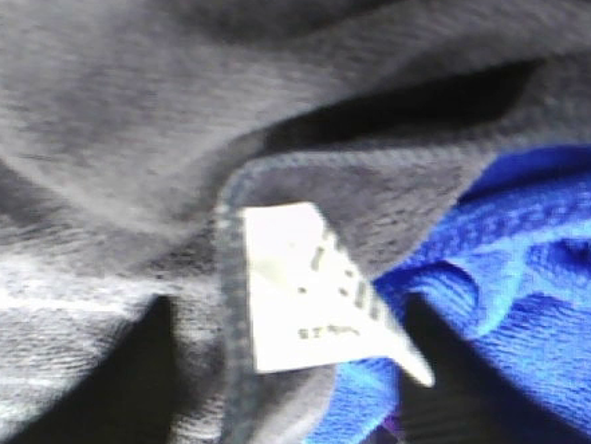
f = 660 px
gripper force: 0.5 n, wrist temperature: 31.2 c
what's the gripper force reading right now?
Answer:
the gripper force is 0.5 n.
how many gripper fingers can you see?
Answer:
two
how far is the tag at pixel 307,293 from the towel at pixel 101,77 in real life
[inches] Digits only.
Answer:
1.8
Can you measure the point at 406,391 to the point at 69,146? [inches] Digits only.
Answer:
2.6
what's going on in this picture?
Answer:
a close-up of soft grey and bright blue fabric, with a white tag sewn to the grey edge and the gripper's dark, blurry fingers at the bottom.
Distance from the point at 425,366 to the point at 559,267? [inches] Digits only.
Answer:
2.4
